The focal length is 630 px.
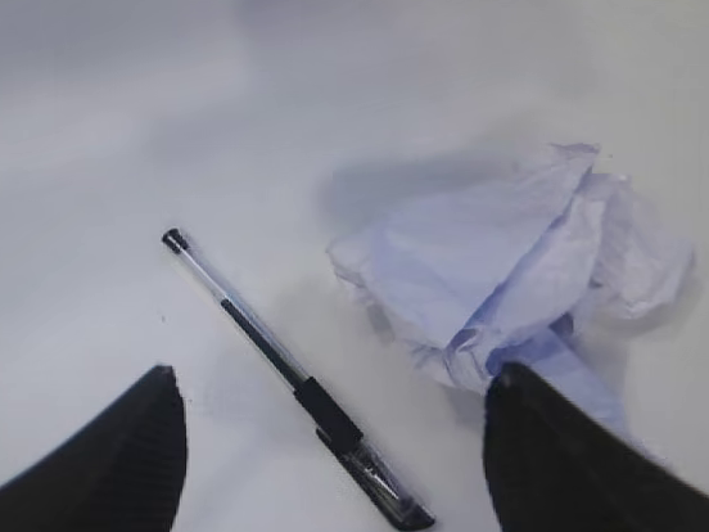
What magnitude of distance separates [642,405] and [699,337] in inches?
1.67

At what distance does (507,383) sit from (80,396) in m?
0.19

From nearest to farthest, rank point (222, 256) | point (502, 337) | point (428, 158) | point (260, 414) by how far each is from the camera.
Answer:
point (502, 337) < point (260, 414) < point (222, 256) < point (428, 158)

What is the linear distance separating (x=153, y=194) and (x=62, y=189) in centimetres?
3.9

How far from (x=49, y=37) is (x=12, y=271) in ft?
0.40

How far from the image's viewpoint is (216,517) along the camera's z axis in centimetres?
23.1

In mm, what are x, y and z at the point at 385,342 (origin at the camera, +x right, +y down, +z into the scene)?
(13, 32, 261)

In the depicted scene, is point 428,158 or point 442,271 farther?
point 428,158

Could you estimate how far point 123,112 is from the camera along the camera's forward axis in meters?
0.29

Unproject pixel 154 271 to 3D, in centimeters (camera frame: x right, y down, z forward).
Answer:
(-8.4, 0.2, 26.2)

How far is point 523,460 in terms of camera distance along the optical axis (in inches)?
3.97

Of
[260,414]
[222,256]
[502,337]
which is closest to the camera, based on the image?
[502,337]

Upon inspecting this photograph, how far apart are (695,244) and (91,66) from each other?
0.29 m

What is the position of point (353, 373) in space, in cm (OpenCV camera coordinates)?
(0.0, 4.3, 25.5)

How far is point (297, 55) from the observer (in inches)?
12.22

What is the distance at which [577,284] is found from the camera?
219 mm

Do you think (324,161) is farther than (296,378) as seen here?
Yes

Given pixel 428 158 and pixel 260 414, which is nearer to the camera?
pixel 260 414

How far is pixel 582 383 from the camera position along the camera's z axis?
9.02 inches

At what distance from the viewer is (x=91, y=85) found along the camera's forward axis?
0.29 meters

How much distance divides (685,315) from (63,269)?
265mm

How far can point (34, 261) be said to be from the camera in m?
0.26

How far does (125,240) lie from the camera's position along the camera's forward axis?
0.27 m
